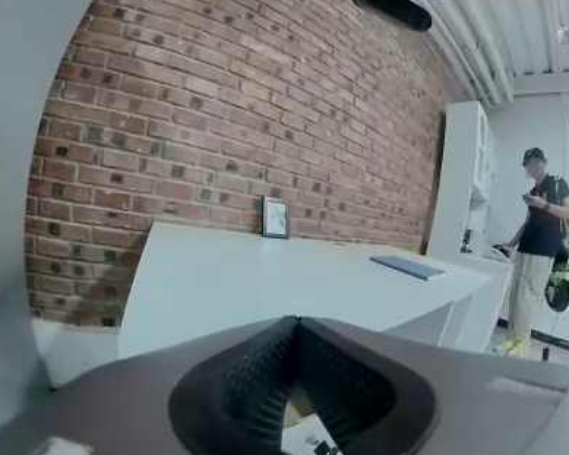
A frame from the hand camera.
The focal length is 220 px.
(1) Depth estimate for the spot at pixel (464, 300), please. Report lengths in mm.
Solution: 749mm.
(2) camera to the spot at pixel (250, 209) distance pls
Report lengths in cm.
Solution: 80.0cm.
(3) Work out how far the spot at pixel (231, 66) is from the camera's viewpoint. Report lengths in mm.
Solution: 644mm.
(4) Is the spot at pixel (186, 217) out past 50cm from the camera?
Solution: Yes.
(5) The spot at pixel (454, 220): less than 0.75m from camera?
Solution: No.
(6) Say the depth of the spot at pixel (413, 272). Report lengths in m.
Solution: 0.577m.
